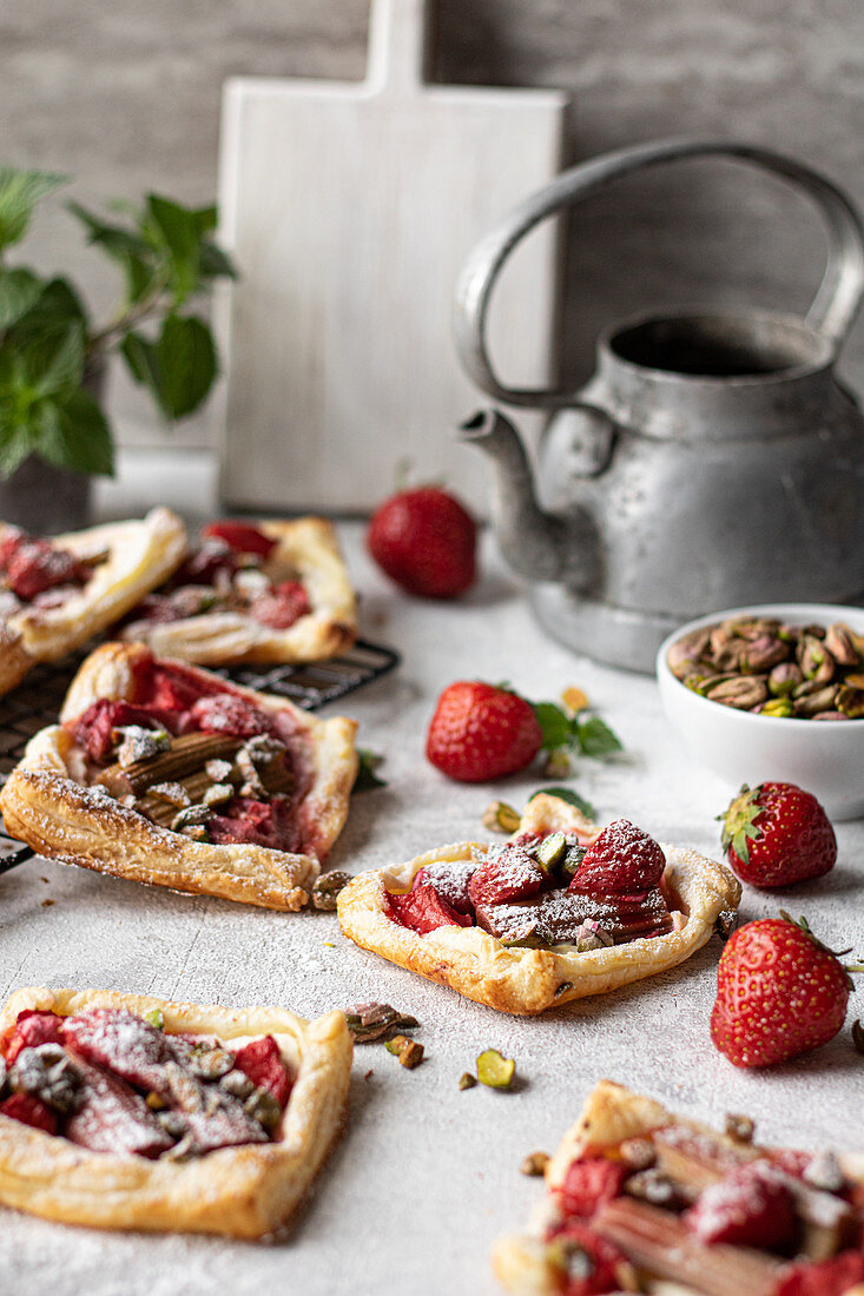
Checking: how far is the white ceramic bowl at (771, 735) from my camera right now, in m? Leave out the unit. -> 0.575
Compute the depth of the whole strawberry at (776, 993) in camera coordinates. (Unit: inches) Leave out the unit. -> 19.2
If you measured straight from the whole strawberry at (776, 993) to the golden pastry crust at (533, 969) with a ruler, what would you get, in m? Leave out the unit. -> 0.061
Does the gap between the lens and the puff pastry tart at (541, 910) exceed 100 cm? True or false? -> false
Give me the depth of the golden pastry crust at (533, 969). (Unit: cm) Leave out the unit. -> 50.4
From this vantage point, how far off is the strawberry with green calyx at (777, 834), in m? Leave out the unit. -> 0.550
